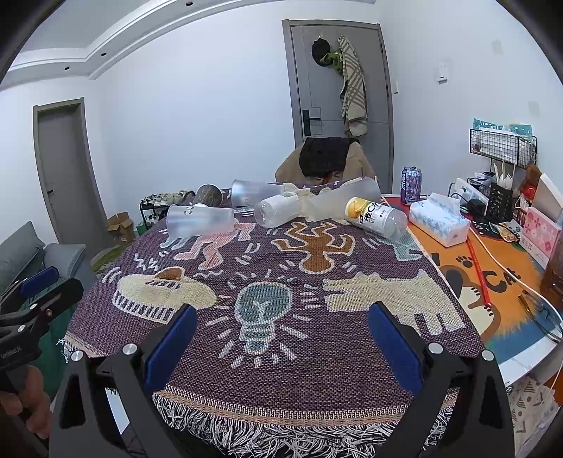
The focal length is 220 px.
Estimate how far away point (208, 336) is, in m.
0.244
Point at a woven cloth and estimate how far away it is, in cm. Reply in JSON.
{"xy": [282, 366], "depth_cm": 20.4}
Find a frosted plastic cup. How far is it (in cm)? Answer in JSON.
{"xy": [184, 221], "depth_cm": 46.6}
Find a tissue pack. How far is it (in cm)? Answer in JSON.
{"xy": [436, 215], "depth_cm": 38.1}
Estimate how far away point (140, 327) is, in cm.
25.2
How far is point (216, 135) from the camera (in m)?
1.742
